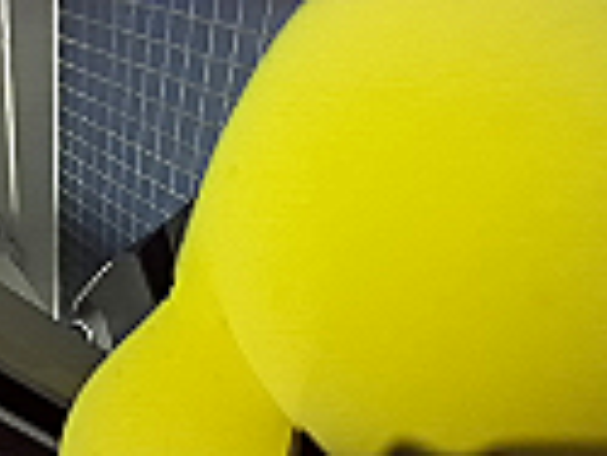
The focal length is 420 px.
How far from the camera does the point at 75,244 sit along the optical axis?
109.3 centimetres

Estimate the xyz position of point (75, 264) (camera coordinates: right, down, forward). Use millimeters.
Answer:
(-628, 101, 1118)

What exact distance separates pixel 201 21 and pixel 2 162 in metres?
0.65

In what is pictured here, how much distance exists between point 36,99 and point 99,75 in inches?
8.40

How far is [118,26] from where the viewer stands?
2.641ft

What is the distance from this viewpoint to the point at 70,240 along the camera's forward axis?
3.638 feet

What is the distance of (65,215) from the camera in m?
1.09

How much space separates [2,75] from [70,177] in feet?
0.88

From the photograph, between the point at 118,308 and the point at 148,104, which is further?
the point at 148,104

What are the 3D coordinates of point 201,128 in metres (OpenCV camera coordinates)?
(-0.177, -0.173, 0.725)

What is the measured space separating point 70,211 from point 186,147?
522mm

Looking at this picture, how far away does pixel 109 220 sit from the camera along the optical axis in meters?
0.97

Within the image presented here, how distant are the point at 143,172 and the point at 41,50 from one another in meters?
0.40

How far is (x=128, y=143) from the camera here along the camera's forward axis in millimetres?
865

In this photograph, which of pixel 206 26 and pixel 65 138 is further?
pixel 65 138

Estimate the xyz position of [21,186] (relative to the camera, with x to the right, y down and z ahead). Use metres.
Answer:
(-0.709, -0.104, 1.012)

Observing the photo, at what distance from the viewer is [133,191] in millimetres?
886

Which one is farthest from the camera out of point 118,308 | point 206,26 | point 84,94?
point 84,94

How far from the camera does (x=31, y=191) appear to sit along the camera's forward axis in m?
1.04

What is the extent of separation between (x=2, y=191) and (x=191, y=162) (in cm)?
58.0

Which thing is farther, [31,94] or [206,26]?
[31,94]

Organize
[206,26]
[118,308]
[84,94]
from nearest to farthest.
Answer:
[118,308] → [206,26] → [84,94]

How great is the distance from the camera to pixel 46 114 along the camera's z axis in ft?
3.24
